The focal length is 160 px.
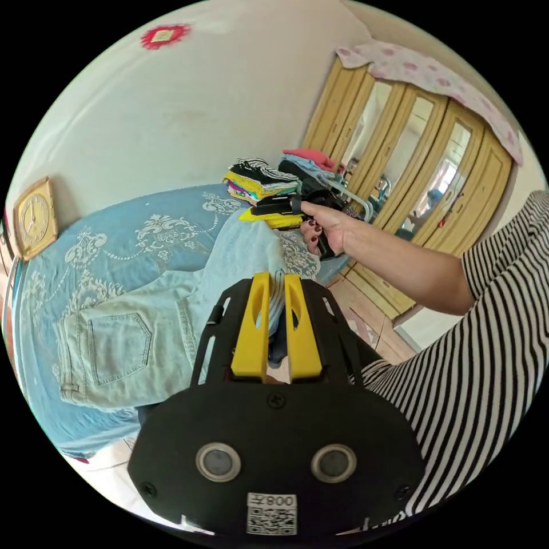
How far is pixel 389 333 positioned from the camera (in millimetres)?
1525

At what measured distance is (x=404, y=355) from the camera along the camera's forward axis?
54.45 inches

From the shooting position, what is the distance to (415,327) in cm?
139.5

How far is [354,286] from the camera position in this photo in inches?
70.36

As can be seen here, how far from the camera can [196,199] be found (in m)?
0.908

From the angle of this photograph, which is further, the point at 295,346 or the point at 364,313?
the point at 364,313

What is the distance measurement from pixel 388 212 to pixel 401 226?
185 mm

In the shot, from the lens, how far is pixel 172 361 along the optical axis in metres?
0.326

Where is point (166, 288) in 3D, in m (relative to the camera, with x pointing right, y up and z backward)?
(-0.358, -0.031, -0.448)

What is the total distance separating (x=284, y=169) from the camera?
4.035ft

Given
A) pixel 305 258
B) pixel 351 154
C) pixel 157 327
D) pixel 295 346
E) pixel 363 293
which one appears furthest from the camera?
pixel 363 293

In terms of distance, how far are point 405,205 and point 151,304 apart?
74.27 inches

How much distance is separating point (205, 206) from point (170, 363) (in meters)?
0.890

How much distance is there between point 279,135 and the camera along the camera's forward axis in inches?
46.95

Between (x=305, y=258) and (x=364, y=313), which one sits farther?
(x=364, y=313)

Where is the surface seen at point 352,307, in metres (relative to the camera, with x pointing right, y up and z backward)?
(0.798, -0.298, -1.568)

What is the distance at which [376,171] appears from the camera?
1.113 meters

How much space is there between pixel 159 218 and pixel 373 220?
1738mm

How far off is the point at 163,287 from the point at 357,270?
177.8 centimetres

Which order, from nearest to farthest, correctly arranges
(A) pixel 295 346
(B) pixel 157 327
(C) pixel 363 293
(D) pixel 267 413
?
(D) pixel 267 413
(A) pixel 295 346
(B) pixel 157 327
(C) pixel 363 293

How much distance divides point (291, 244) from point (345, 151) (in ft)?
4.245

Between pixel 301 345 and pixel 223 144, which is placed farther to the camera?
pixel 223 144

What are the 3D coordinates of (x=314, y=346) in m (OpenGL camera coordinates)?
(0.018, -0.032, -0.071)
